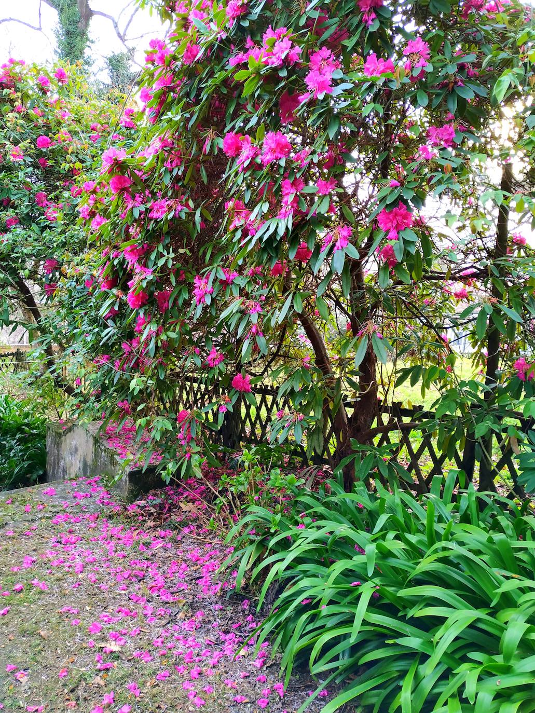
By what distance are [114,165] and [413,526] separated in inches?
79.6

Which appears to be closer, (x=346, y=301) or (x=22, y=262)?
(x=346, y=301)

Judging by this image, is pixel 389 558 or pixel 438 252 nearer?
pixel 389 558

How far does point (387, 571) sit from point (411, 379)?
79 centimetres

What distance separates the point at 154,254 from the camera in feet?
7.36

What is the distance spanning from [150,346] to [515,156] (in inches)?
72.6

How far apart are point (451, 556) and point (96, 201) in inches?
95.6

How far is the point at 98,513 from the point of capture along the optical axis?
292 centimetres

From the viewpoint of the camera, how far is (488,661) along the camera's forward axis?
1113 millimetres

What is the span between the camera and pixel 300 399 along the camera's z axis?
1896 mm

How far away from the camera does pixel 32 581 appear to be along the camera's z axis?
2176 millimetres

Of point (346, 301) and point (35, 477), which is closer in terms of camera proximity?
point (346, 301)

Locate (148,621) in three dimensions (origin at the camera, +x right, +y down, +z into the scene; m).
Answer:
(-0.49, 1.09, 1.90)

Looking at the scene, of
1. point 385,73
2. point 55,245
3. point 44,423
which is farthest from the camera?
point 44,423

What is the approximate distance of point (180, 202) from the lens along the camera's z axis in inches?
85.8

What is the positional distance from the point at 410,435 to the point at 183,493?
1499 millimetres

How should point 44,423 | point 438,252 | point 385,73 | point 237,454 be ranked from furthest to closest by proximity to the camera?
1. point 44,423
2. point 237,454
3. point 438,252
4. point 385,73

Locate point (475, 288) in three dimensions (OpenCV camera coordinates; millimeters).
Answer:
(1009, -328, 2234)

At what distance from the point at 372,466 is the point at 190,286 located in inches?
50.8

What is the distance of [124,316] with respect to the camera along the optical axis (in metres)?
2.75

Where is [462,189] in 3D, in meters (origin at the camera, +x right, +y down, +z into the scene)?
(0.90, -0.77, 2.13)

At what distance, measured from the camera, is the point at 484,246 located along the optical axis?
217cm

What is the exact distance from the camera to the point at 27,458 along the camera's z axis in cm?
416
